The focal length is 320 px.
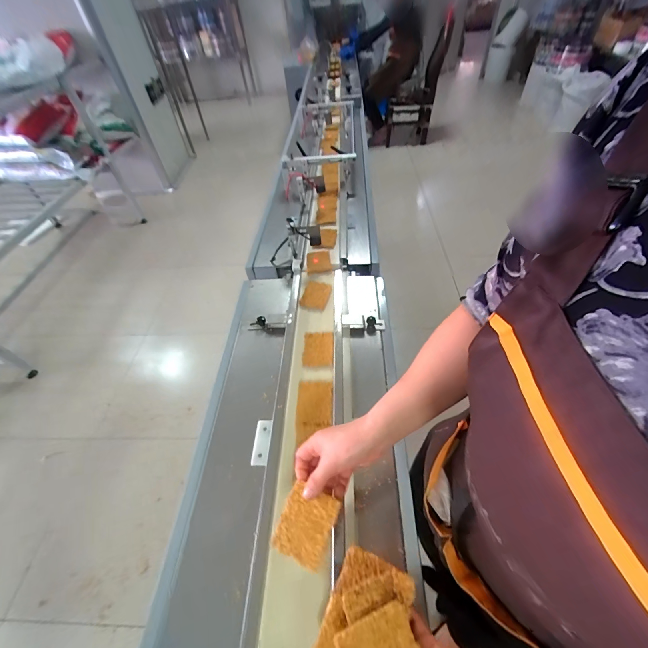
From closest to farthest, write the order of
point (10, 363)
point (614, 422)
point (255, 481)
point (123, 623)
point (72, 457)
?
point (614, 422)
point (255, 481)
point (123, 623)
point (72, 457)
point (10, 363)

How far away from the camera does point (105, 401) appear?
4.787 ft

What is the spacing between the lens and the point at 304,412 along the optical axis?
2.027 feet

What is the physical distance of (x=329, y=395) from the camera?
25.27 inches

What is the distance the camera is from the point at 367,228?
1.028 m

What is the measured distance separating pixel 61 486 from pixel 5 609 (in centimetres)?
35.8

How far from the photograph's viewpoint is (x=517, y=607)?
33.6cm

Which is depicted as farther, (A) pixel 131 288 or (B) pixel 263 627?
(A) pixel 131 288

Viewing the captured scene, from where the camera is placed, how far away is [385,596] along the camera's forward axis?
0.378 m

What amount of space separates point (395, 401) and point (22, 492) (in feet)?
5.291

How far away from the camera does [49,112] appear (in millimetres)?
1898

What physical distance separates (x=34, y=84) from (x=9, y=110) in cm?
35.0

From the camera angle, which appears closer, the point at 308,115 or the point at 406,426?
the point at 406,426

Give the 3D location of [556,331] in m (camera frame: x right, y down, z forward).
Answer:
(0.147, 0.005, 0.203)

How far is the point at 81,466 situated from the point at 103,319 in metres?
0.837

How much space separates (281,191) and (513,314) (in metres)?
1.073

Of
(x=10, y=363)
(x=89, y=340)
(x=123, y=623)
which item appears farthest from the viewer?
(x=89, y=340)

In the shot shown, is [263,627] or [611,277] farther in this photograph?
[263,627]

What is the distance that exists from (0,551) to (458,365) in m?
1.671

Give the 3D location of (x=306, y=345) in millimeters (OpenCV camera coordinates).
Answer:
(-41, 48, 732)

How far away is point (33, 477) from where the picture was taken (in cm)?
128.2

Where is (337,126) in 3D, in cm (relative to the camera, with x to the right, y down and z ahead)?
(6.6, -96.8, 156.6)

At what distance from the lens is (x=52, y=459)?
1306 mm
